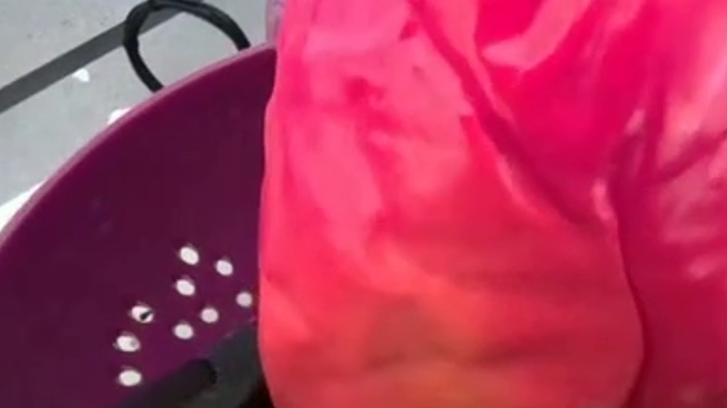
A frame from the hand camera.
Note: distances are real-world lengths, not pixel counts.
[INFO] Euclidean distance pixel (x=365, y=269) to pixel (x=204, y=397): 0.022 metres
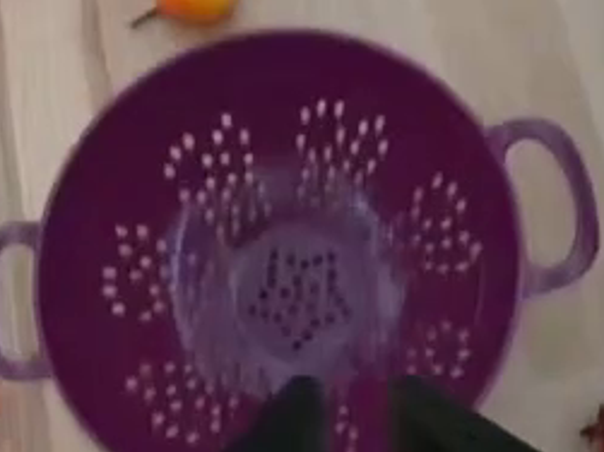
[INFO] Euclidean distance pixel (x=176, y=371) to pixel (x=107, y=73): 0.143 metres
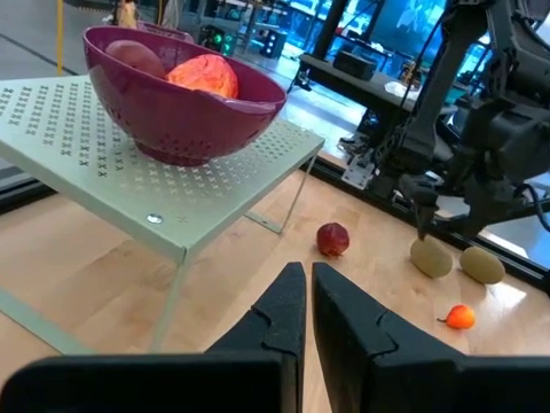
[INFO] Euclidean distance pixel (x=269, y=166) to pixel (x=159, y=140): 0.126 metres
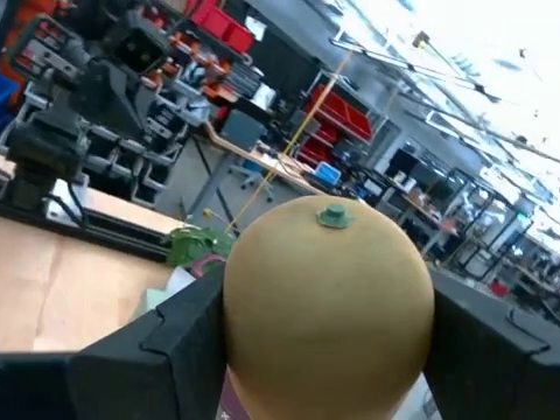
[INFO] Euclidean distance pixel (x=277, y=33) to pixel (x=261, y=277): 5.019 metres
